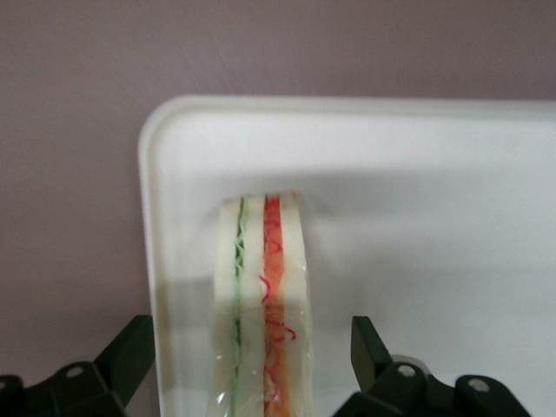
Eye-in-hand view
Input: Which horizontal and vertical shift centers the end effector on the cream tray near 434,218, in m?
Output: right by 0.116; up by 0.038
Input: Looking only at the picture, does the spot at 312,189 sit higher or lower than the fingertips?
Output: Higher
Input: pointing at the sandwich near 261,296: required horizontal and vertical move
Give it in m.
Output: right by 0.003; up by 0.010
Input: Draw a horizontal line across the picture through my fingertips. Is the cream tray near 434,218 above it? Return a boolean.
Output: True
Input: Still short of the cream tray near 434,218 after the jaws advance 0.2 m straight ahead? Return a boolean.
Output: False
